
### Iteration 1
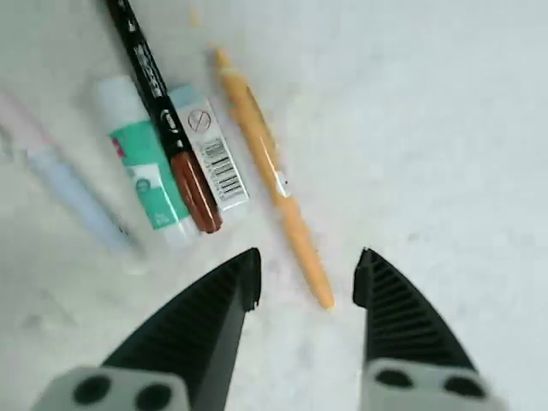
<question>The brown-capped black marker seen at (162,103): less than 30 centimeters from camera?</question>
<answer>Yes.</answer>

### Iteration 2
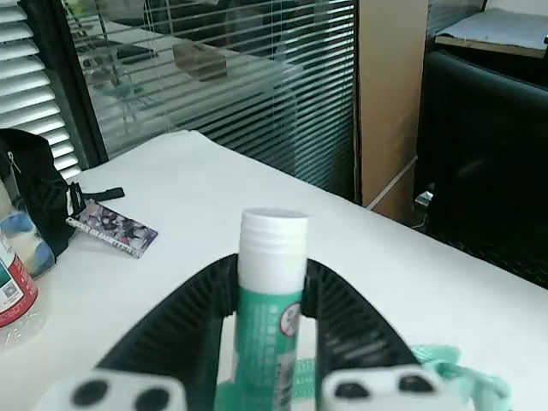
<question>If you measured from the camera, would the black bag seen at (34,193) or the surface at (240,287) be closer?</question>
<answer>surface at (240,287)</answer>
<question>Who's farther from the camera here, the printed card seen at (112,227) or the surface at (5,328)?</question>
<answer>printed card seen at (112,227)</answer>
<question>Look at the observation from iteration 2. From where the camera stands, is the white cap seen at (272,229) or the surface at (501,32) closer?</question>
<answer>white cap seen at (272,229)</answer>

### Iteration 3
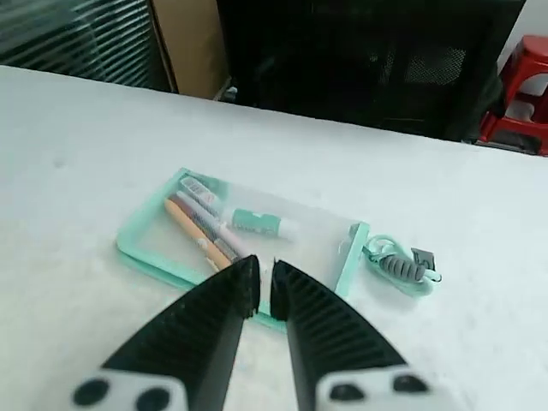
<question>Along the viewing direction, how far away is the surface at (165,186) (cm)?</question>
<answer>44.5</answer>
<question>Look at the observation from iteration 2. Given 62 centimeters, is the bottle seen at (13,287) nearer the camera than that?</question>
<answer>Yes.</answer>
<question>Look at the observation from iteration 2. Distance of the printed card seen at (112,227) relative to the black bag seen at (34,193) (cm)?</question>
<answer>9.9</answer>
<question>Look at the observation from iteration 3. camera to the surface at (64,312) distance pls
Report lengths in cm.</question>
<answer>34.0</answer>
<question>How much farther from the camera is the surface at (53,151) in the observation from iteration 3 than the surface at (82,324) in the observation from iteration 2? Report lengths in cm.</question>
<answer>8.2</answer>
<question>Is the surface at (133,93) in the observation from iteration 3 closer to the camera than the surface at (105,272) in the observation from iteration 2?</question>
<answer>No.</answer>
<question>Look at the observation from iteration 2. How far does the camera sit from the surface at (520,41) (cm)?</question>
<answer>138.8</answer>
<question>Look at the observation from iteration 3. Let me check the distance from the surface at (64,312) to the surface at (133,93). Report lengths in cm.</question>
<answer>39.8</answer>
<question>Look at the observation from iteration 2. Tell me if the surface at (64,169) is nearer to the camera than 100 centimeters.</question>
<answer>Yes.</answer>
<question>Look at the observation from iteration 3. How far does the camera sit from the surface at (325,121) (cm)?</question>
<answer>59.2</answer>
